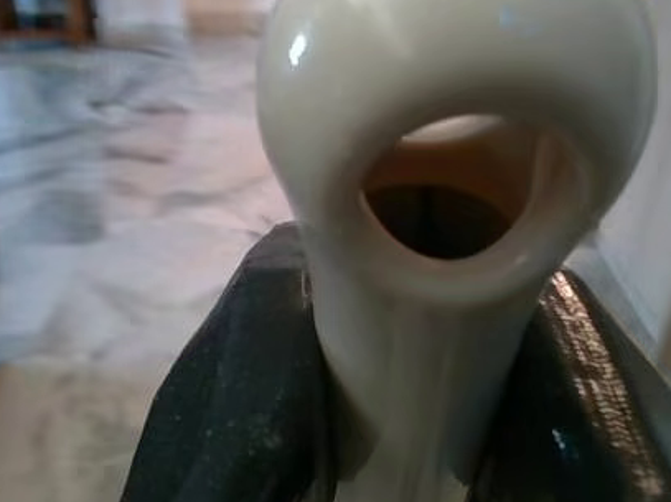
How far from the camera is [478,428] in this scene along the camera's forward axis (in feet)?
0.228

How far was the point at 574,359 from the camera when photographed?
0.222ft

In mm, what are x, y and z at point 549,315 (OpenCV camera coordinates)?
(23, 7, 72)

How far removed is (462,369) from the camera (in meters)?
0.063

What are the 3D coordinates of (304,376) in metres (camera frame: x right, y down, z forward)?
(-0.003, 0.012, 0.064)

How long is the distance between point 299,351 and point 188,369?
13 millimetres

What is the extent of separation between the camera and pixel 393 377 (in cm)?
6.4

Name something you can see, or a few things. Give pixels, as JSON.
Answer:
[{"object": "broom handle", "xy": [449, 185]}]

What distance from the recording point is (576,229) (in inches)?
2.35

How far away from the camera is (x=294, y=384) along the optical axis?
2.47 inches

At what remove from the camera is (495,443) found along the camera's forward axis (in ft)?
0.248

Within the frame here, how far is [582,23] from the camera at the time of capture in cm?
5.6
